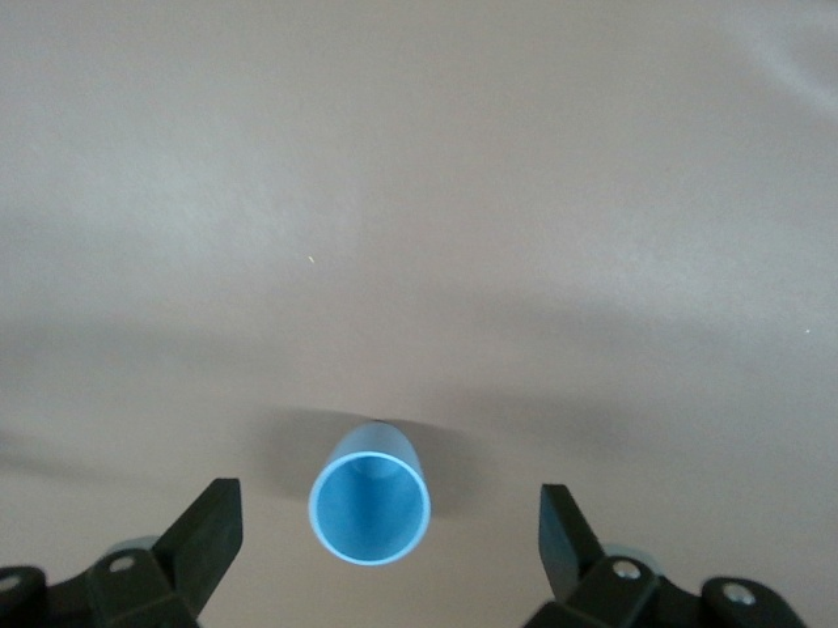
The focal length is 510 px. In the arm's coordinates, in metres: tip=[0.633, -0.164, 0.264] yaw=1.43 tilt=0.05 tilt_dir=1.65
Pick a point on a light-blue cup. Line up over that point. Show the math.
Light-blue cup: pixel (371, 500)
Where the gripper would land: (397, 369)
Gap right in the image ≈ -0.023 m
Gap up in the image ≈ -0.101 m
Image right, in the arm's axes = (cos(yaw), sin(yaw)) = (cos(1.43), sin(1.43)) = (0.140, 0.990)
Image up, in the arm's axes = (-sin(yaw), cos(yaw)) = (-0.990, 0.140)
Move = gap right × image right + gap up × image up = -0.023 × (0.140, 0.990) + (-0.101) × (-0.990, 0.140) = (0.097, -0.037) m
Goal = tip + move = (0.633, -0.164) + (0.097, -0.037) = (0.730, -0.201) m
Length of the move = √(0.097² + (-0.037)²) = 0.104 m
Lined up before moving (within 0.02 m)? 0.104 ≥ 0.02, so no
